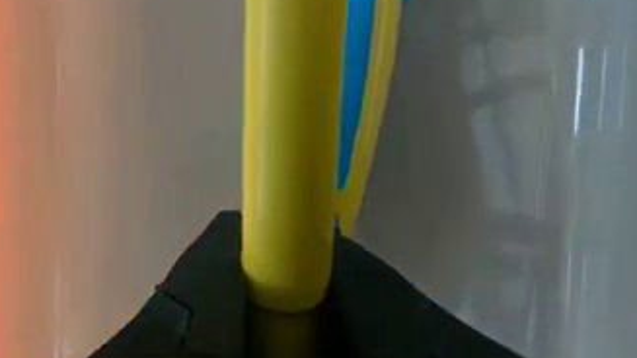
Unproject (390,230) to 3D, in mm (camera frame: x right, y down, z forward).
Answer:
(15, 11, 142)

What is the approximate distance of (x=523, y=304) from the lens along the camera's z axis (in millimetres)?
140

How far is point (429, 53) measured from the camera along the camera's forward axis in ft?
0.450

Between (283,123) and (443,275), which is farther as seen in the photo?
(443,275)

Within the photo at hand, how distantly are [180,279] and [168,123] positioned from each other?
7.3 centimetres

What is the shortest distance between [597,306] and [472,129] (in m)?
0.044

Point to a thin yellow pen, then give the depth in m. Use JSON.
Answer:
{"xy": [293, 37], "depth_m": 0.065}

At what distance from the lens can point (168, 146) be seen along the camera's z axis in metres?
0.146

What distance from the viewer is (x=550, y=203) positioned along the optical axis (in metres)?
0.137

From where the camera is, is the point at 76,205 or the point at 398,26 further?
the point at 76,205

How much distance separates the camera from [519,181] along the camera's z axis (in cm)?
13.8

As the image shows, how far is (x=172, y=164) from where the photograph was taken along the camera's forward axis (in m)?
0.146

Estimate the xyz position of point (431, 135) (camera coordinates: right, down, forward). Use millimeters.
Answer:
(23, -10, 139)

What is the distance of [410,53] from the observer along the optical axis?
13.8cm

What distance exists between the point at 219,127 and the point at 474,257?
6.2 cm

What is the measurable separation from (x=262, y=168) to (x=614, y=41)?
9.3cm

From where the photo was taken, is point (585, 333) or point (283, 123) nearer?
point (283, 123)

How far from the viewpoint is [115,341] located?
6.4 cm
